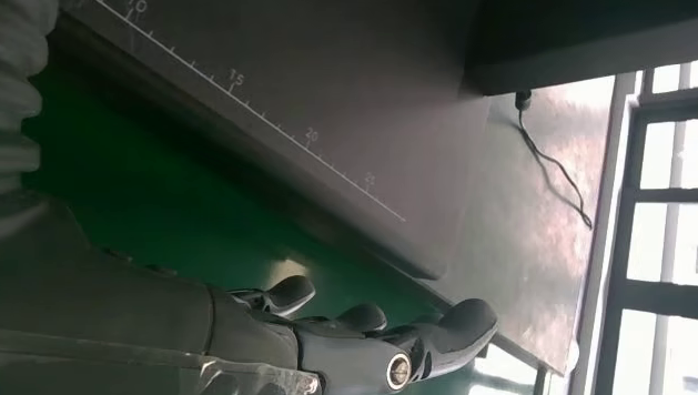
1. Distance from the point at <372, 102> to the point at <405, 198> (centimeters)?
Roughly 6.3 centimeters in a straight line.
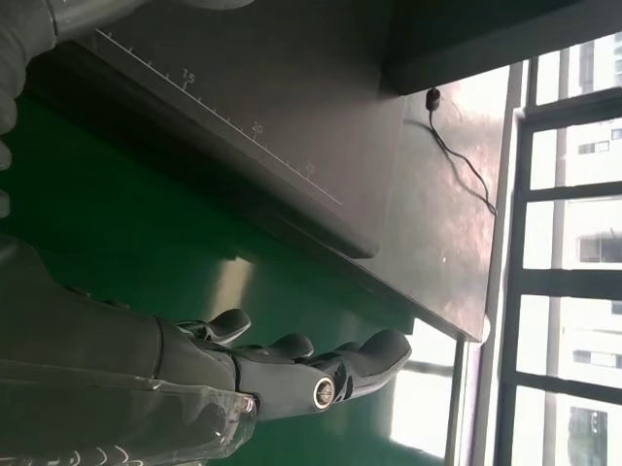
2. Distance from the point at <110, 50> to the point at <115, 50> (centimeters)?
Roughly 0.2 centimeters in a straight line.
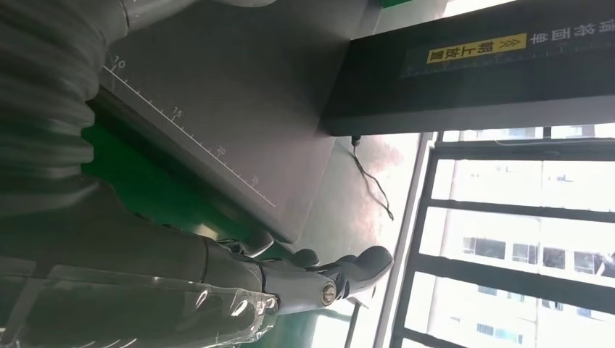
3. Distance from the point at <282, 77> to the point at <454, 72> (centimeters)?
Roughly 17.0 centimeters in a straight line.
